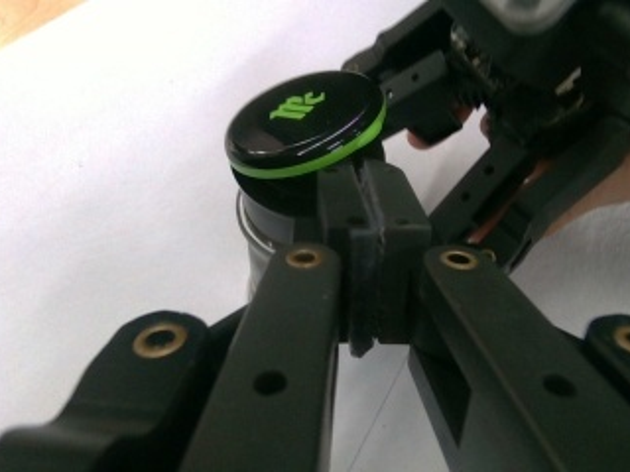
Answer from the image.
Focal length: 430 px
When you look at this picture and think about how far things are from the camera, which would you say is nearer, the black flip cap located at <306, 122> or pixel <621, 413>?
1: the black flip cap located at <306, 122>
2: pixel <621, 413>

2

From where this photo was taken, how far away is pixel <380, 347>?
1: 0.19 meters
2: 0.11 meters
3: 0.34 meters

1

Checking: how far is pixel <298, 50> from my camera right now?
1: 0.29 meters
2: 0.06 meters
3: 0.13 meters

1

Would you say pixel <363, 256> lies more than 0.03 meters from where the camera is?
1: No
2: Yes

2

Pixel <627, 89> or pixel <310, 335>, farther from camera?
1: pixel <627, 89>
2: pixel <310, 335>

1

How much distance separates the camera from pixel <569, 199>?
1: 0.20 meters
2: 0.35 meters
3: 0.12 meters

3

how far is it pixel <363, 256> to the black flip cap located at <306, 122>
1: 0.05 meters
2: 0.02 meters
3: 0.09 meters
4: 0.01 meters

1

